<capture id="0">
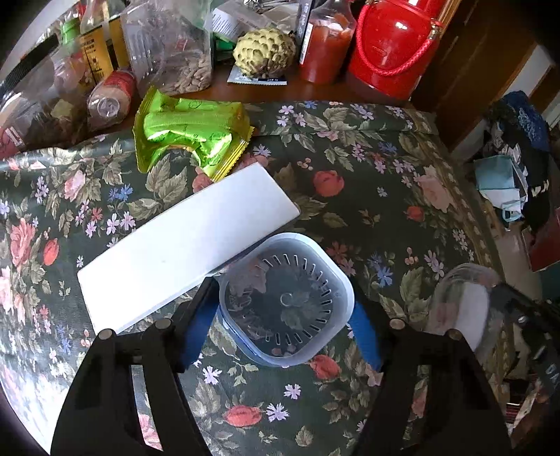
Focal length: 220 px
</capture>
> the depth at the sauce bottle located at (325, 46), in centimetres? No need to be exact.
About 18 cm.
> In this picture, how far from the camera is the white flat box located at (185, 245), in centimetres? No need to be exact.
About 12 cm.
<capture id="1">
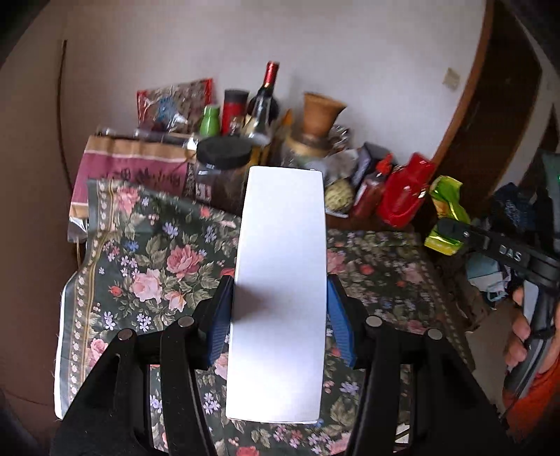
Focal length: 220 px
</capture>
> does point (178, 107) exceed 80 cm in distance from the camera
No.
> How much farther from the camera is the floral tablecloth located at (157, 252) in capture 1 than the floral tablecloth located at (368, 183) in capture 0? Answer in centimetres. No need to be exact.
13 cm.
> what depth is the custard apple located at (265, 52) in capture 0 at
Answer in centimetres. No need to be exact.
About 17 cm.
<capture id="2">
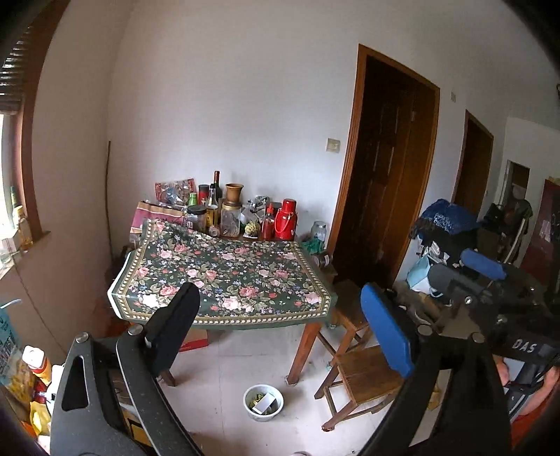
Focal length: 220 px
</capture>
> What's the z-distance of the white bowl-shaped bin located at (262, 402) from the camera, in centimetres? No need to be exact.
About 75 cm.
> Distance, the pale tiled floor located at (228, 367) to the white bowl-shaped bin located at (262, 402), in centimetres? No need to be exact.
About 36 cm.
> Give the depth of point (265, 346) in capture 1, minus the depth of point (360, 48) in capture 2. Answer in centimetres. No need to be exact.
-90 cm.
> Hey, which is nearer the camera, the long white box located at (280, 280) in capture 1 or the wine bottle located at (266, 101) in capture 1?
The long white box.
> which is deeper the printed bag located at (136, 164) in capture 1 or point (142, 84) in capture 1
Point (142, 84) in capture 1.
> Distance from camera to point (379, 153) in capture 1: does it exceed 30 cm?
Yes.
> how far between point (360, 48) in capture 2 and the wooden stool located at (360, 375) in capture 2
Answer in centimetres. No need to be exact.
About 181 cm.
